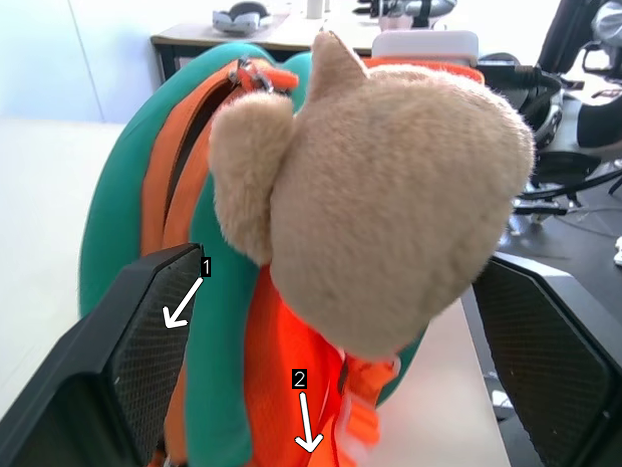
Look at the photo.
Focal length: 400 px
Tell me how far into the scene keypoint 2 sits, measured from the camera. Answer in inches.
8.8 inches
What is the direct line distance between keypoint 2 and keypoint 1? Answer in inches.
7.2 inches
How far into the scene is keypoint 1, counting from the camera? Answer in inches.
3.1 inches
